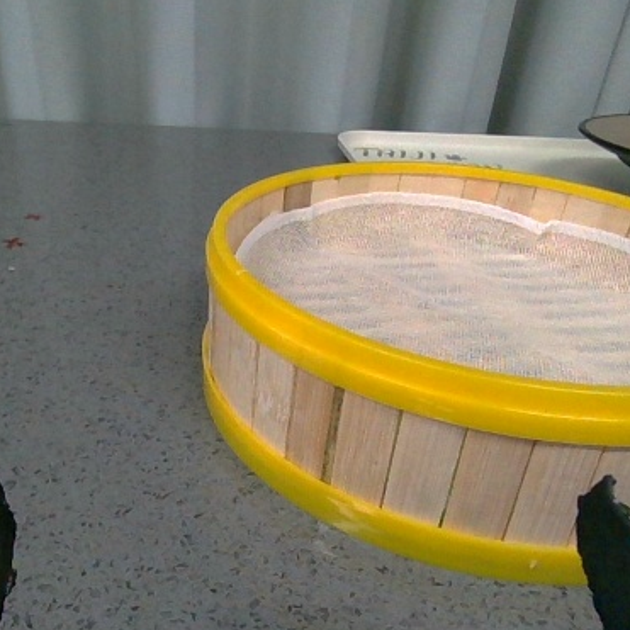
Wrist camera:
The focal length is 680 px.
What's the lateral misalignment of the steamer basket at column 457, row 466 relative to the jaws? [millimeters]
54 mm to the right
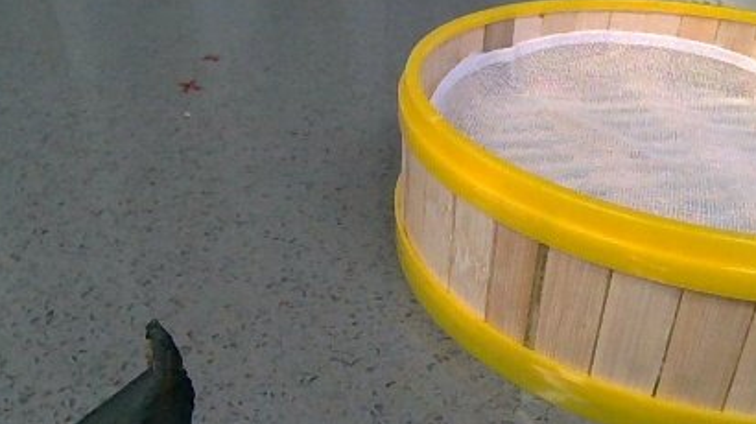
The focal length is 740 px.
What's the lateral misalignment of the steamer basket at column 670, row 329 relative to the jaws? [millimeters]
53 mm to the right
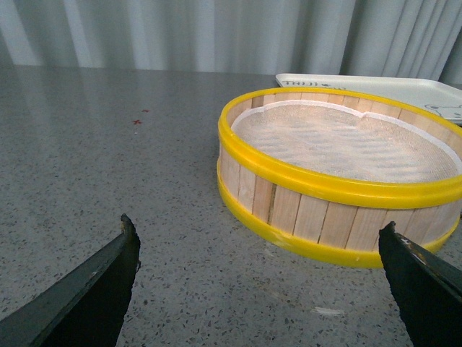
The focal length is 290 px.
What's the lateral misalignment of the steamer basket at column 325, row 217 relative to the jaws? [millimeters]
52 mm to the right
